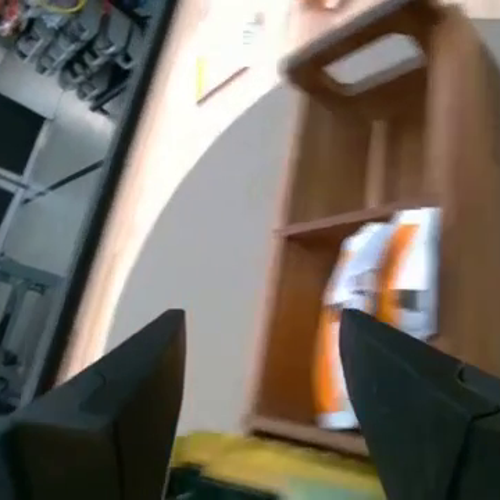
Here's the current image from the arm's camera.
<question>Robot, how far are your fingertips from the yellow-green sachet near (254, 465)? (in centimeters)</question>
<answer>6.1 centimetres</answer>
